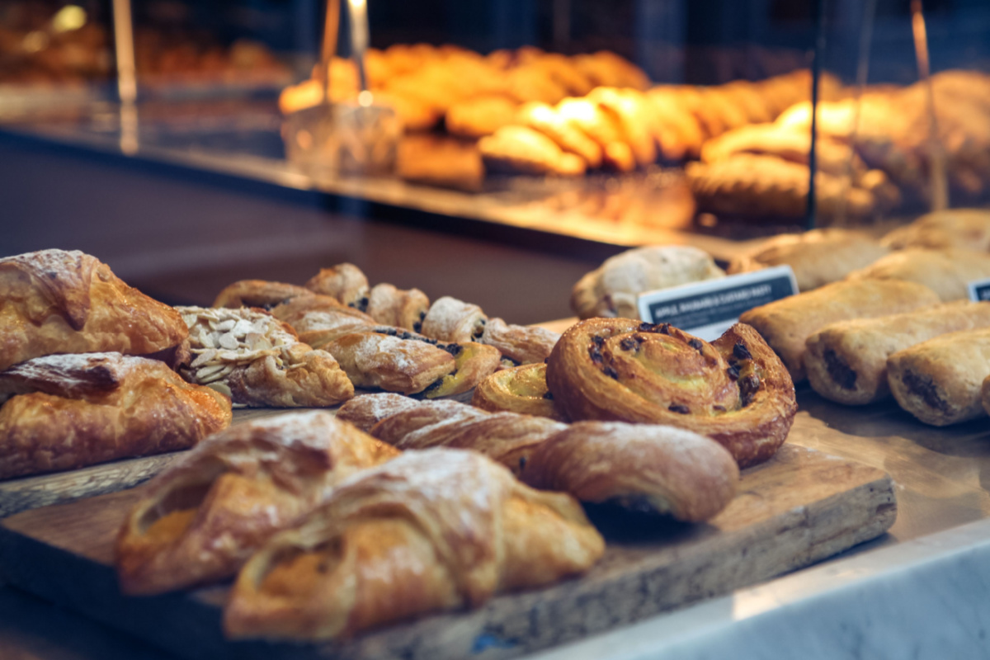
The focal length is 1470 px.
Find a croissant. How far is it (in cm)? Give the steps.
Position in the image: (407, 550)
Edges: (229, 598), (580, 509)
Size in the image = sqrt((580 - 229)^2 + (598 - 509)^2) = 362 px
Real size ≈ 12.5 cm
Depth = focal length * real size / size in the image = 1470 * 12.5 / 362 = 50.8 cm
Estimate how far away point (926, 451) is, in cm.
74.1
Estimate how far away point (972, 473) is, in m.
0.71
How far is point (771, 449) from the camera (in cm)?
63.4
